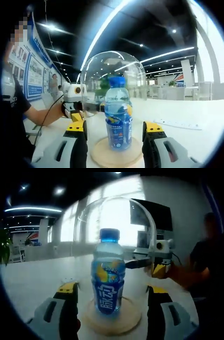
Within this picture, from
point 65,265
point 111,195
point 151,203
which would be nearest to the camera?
point 65,265

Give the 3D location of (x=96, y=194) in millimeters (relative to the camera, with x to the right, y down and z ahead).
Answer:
(-497, -1709, 1568)

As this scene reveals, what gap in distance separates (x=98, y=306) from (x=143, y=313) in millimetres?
146

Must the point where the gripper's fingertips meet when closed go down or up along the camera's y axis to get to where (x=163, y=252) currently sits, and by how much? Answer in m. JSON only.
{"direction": "up", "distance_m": 0.057}

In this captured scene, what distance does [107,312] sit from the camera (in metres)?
0.134

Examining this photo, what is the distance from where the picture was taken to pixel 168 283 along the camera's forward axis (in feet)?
1.047

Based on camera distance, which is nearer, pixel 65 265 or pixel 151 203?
pixel 65 265

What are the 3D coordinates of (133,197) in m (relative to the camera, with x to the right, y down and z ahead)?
(0.380, -1.152, 1.140)

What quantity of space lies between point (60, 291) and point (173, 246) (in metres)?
0.321

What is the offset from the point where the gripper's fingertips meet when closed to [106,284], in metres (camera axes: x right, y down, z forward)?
(-0.010, 0.002, -0.005)

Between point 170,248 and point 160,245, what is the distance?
0.042 m

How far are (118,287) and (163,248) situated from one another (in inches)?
7.78

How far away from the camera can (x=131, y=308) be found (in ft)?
0.571

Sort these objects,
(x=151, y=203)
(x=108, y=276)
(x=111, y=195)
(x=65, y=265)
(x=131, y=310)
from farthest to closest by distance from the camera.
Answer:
(x=111, y=195) → (x=151, y=203) → (x=65, y=265) → (x=131, y=310) → (x=108, y=276)

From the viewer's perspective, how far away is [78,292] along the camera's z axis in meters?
0.256

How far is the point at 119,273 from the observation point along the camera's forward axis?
12.3 cm

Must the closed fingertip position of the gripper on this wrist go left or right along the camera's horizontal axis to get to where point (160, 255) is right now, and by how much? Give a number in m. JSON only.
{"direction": "right", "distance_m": 0.163}

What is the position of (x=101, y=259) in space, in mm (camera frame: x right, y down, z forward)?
(-20, 9, 119)

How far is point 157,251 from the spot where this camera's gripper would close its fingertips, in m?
0.197

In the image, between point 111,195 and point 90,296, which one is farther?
point 111,195

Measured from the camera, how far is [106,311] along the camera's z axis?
133 mm

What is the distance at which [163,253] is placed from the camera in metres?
0.211

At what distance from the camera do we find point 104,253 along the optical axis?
11.9 centimetres

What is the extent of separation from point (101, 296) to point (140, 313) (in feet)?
0.442

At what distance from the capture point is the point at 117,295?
0.132 meters

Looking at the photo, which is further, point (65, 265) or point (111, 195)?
point (111, 195)

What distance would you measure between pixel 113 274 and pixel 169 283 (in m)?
0.396
